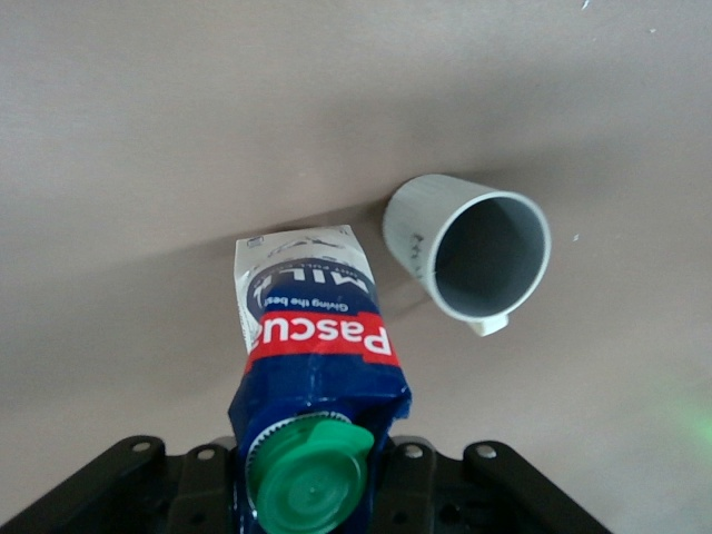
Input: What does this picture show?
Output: It shows a carton with a green cap between the jaws of a black gripper, with a light-coloured mug nearby on a plain surface.
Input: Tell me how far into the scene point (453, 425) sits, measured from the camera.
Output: 430mm
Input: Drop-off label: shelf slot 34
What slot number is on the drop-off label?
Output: Slot 34
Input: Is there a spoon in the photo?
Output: No, there is no spoon in view.
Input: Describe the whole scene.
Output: A black gripper at the bottom of the view is around a blue, red and white carton with a green cap. A pale mug with a dark-looking inside is near the carton on a plain light surface. There are small white specks on the surface and a faint green glow at the right.
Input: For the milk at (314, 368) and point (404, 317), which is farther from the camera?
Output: point (404, 317)
